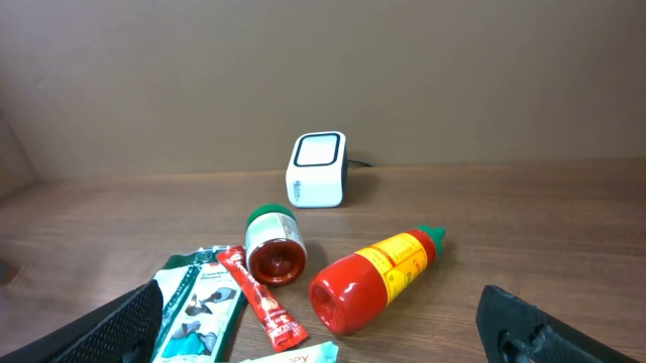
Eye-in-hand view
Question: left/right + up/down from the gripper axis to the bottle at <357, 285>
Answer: right: 0.031 m, down: 0.125 m

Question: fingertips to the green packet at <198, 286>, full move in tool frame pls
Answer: left: 0.138 m, down: 0.190 m, forward: 0.211 m

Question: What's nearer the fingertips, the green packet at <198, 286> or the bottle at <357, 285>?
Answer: the bottle

